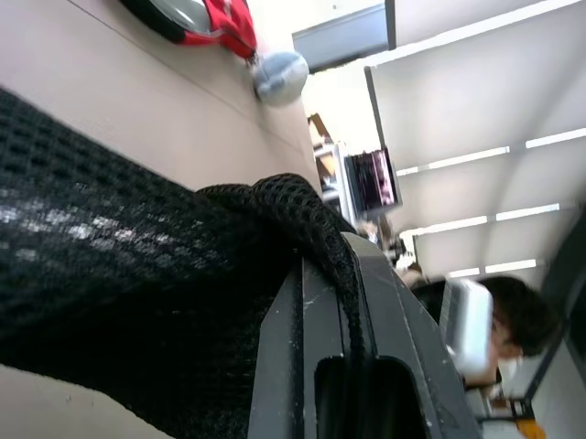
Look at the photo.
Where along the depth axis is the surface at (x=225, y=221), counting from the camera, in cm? ~8.2cm
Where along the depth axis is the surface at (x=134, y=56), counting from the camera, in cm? ~24.3cm
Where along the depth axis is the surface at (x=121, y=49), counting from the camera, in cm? ~23.2cm
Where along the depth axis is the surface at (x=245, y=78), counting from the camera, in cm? ~47.2cm
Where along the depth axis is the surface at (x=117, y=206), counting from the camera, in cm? ~7.1cm
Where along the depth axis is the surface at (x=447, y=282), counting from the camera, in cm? ~17.9cm
